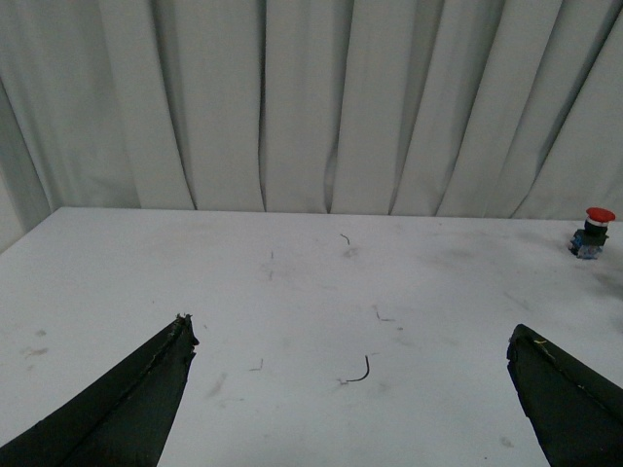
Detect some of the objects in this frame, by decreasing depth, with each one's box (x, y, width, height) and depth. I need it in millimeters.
red emergency stop button: [586, 207, 29, 17], 579 mm
gray curtain: [0, 0, 623, 249], 575 mm

